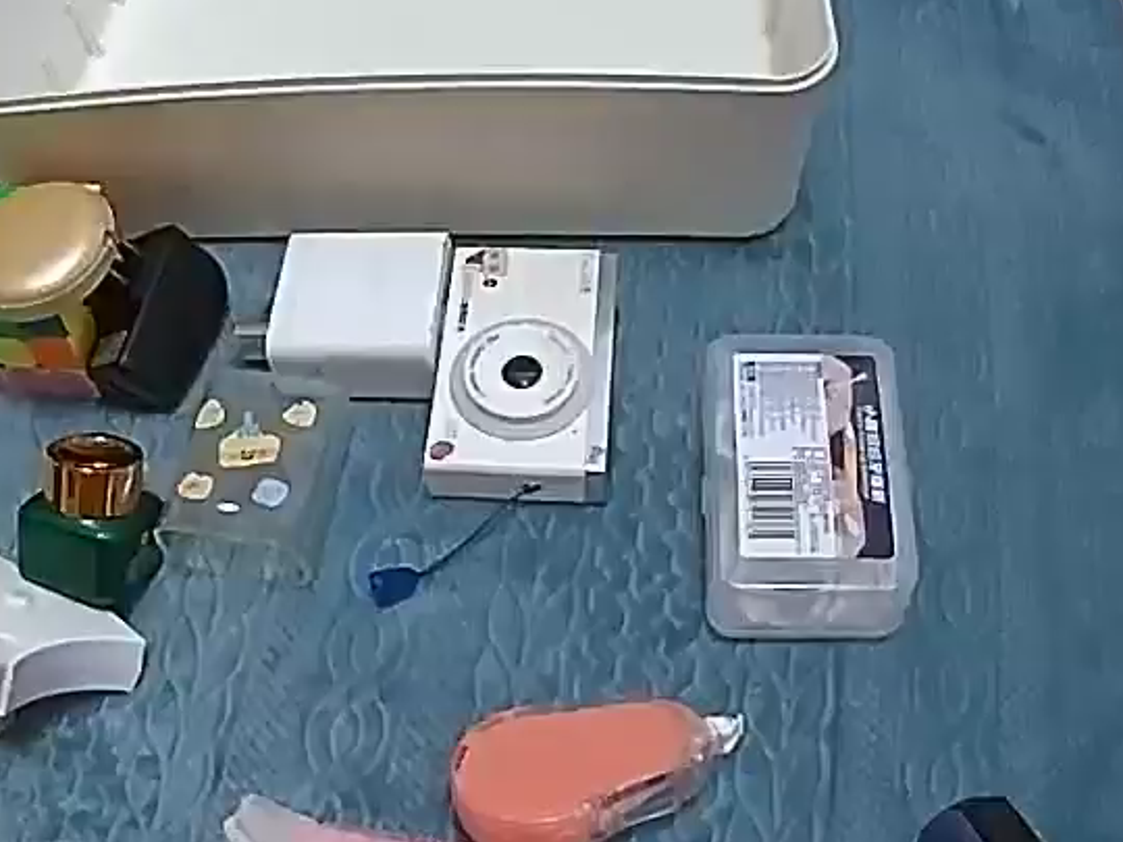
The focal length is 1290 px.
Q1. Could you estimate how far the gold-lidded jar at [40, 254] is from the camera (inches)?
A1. 15.5 in

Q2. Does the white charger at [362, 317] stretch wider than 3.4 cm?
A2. yes

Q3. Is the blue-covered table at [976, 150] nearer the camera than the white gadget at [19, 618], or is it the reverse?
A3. the white gadget

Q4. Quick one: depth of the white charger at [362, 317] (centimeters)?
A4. 41.1 cm

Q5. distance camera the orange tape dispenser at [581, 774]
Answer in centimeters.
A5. 32.9 cm

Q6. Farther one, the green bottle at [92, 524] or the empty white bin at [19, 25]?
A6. the empty white bin

